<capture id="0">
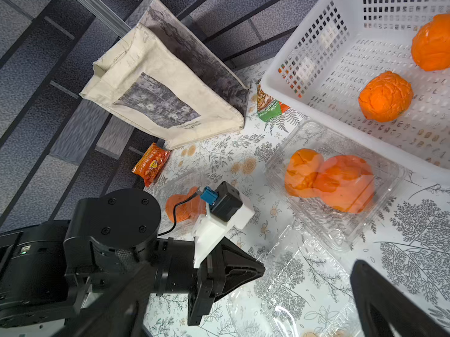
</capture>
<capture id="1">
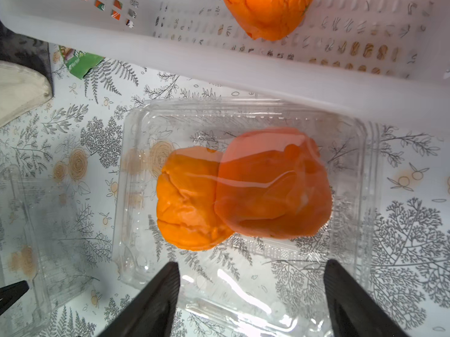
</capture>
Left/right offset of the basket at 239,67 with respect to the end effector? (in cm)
left 0.5
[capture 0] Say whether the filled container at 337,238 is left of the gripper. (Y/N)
N
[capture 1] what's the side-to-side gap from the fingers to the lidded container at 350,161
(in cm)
right 7.9
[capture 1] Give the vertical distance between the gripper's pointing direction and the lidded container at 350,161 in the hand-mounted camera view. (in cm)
up 1.3
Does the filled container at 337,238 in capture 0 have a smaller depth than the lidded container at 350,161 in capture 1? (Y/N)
N
